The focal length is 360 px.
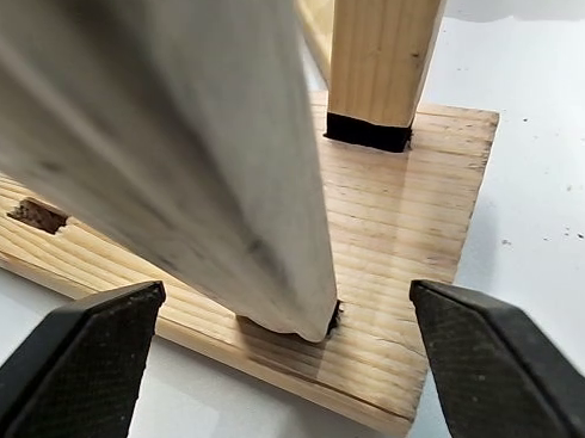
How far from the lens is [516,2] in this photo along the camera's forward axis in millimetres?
303

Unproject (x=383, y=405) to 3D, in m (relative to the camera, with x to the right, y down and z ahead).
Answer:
(0.029, 0.059, 0.110)

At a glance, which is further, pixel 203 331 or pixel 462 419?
pixel 203 331

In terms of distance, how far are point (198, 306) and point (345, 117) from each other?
110 mm

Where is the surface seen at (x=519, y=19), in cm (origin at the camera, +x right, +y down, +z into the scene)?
(16.4, -14.3, 29.0)

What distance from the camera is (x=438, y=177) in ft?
0.548

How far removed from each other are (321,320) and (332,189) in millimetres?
73

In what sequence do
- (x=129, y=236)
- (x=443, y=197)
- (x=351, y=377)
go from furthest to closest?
(x=443, y=197) → (x=351, y=377) → (x=129, y=236)

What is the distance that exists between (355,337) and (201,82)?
103 mm

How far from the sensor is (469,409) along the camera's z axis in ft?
0.223

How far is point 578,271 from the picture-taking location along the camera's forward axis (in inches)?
6.78

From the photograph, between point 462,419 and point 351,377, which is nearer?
point 462,419

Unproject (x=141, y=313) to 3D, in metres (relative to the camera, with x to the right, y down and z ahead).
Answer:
(-0.036, 0.023, 0.083)

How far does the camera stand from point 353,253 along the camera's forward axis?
0.147 m

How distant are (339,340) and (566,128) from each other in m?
0.198

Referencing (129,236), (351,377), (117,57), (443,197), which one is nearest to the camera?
(117,57)

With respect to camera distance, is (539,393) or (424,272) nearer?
(539,393)

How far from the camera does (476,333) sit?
0.225 feet

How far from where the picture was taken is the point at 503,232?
0.189 meters

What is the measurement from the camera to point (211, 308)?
13.8 centimetres

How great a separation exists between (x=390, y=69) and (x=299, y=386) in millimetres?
128

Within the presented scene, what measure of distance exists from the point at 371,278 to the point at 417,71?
3.28 inches

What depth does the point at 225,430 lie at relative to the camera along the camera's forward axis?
0.451 ft
